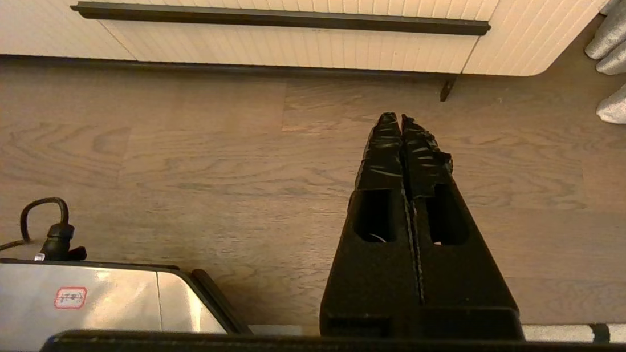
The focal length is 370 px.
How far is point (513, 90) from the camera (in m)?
0.81
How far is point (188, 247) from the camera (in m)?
0.68
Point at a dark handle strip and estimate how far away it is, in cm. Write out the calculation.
Pixel: (93, 10)
Edge pixels: (72, 9), (489, 28)
Apparent span = √((489 - 72)² + (28 - 9)²) = 417 px
Physical span ≈ 60.3 cm
Distance = focal length · physical span / apparent span = 370 · 60.3 / 417 = 53.5 cm
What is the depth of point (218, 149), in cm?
74.8
